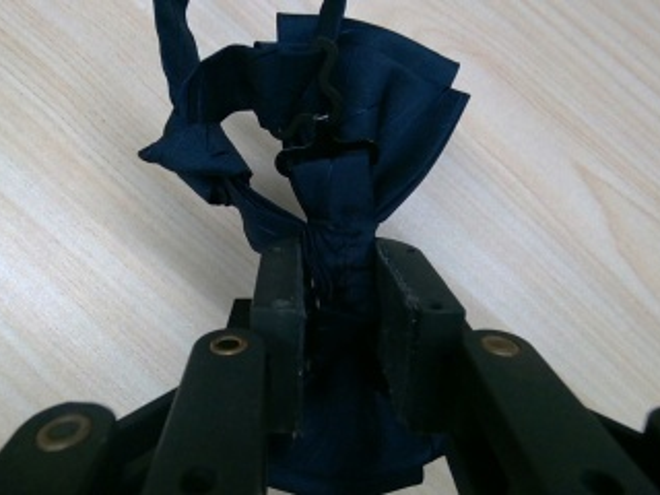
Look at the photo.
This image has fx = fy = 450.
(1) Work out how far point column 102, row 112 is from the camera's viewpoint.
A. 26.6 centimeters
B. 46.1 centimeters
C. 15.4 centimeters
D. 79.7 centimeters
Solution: C
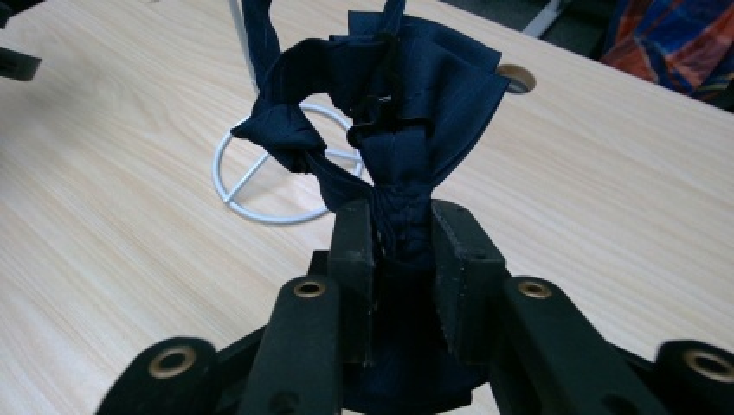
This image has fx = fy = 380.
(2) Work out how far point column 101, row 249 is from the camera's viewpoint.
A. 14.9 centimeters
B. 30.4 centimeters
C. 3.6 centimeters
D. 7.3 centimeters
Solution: B
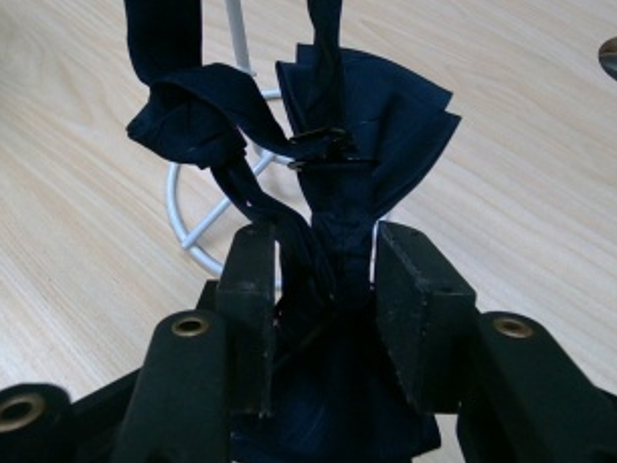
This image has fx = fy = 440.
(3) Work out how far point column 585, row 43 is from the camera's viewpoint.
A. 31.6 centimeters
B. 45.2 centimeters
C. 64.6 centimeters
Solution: A
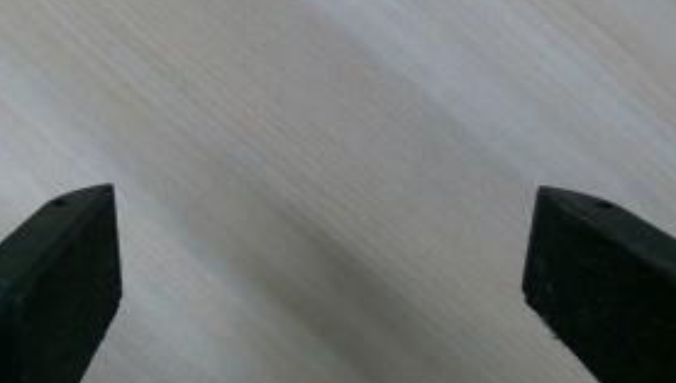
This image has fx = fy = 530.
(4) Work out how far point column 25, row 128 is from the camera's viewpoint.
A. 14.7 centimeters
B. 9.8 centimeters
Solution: A
